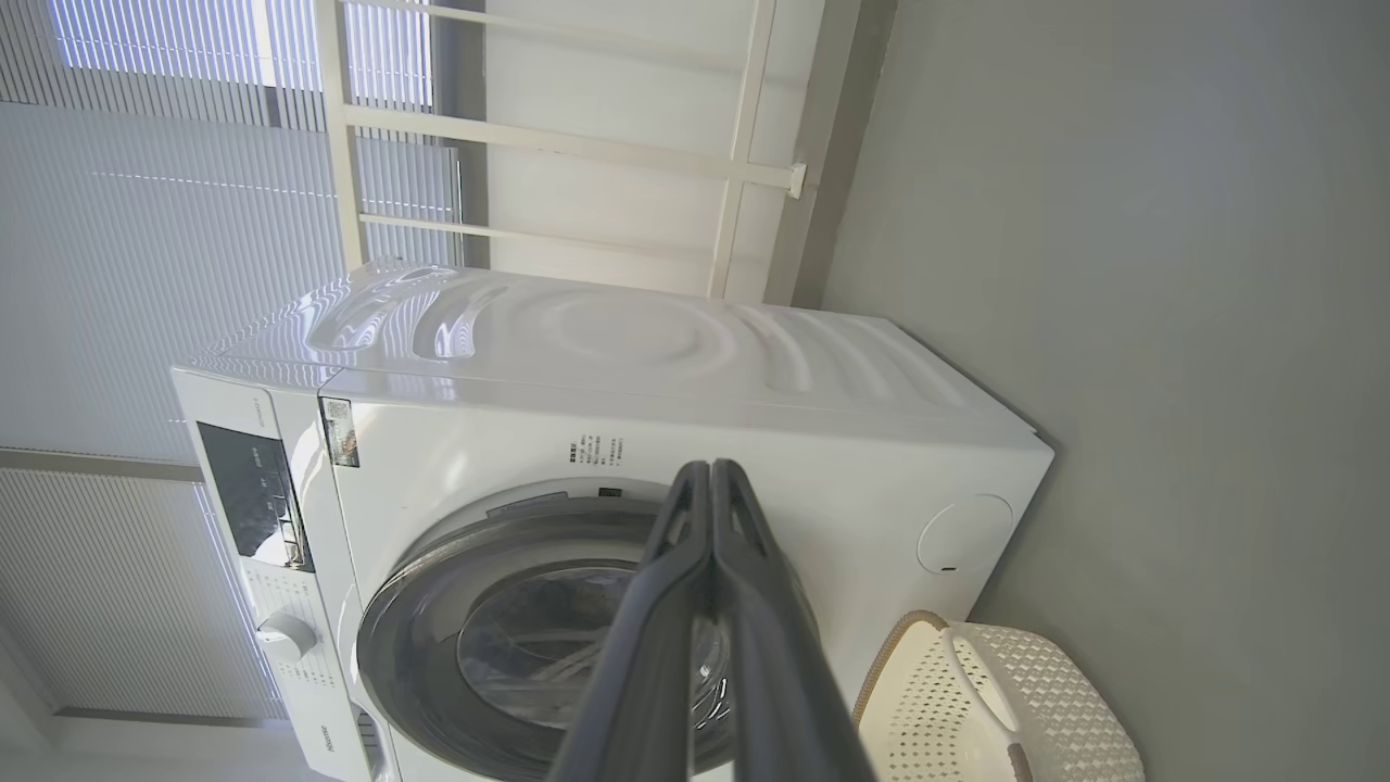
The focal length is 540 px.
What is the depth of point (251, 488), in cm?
44.2
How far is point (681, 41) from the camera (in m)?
1.03
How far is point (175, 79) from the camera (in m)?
1.00
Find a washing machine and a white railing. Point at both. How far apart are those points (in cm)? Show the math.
Washing machine: at (451, 421), depth ≈ 42.2 cm
White railing: at (735, 169), depth ≈ 112.6 cm
Offset across the image ≈ 55.9 cm
Depth offset = 112.6 - 42.2 = 70.4 cm
Straight-line distance = √(offset across the image² + depth offset²) = √(55.9² + 70.4²) = 89.9 cm
